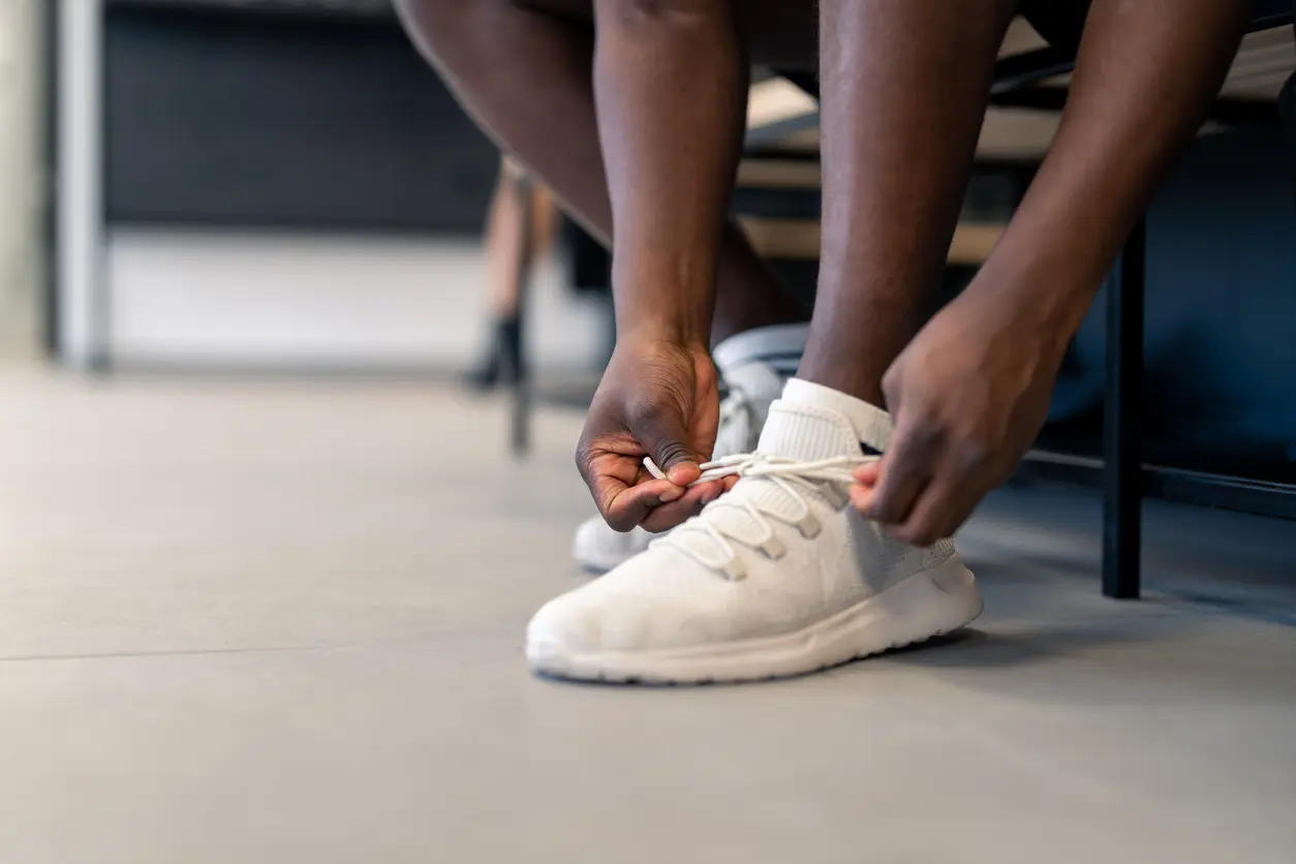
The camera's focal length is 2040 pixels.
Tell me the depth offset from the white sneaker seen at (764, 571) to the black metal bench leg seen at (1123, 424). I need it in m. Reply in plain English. Along the depth axis, the black metal bench leg seen at (1123, 424) lies beyond the white sneaker seen at (764, 571) by 0.25 m.
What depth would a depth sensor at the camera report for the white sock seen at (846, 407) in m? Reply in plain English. The white sock seen at (846, 407) sits 1.23 m from the camera.
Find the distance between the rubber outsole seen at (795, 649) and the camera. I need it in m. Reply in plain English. The distance between the camera and the rubber outsole seen at (795, 649) comes out to 1.23 m.
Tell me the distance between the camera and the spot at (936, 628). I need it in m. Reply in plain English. The spot at (936, 628) lies at roughly 1.30 m from the camera.
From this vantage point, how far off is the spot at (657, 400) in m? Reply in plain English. The spot at (657, 400) lies at roughly 1.28 m from the camera.
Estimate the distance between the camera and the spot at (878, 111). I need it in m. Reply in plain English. The spot at (878, 111) is at a depth of 1.22 m.
